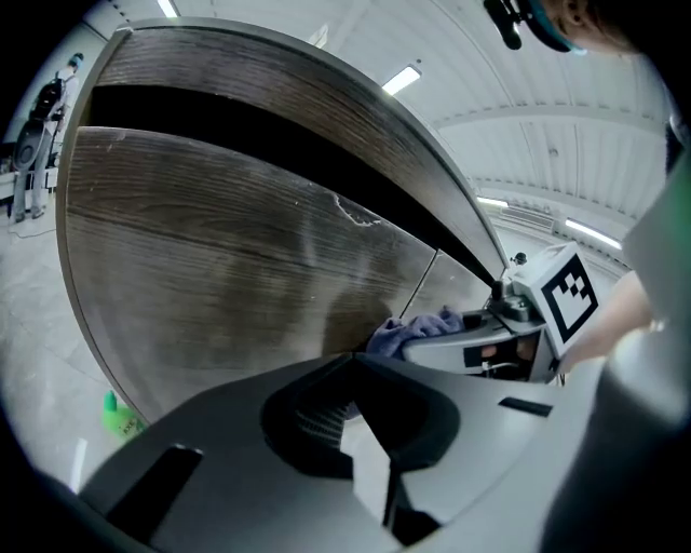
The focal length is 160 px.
Question: depth of the brown wood-grain cabinet doors at (217, 260)
(A) 9.5 cm
(B) 4.1 cm
(C) 6.2 cm
Answer: (A)

Question: which of the point at (266, 328) and the point at (225, 248) does the camera see from farther away
(A) the point at (266, 328)
(B) the point at (225, 248)
Answer: (A)

Question: Find the distance between the point at (382, 246) and the camera.
(A) 5.8 cm
(B) 15.1 cm
(C) 9.4 cm
Answer: (B)

Question: Straight-line distance, the brown wood-grain cabinet doors at (217, 260) to the point at (487, 179)?
(A) 980.2 cm
(B) 446.8 cm
Answer: (B)

Question: What's the range from the camera to the point at (350, 252)?
(A) 13.9 cm
(B) 9.3 cm
(C) 6.2 cm
Answer: (A)

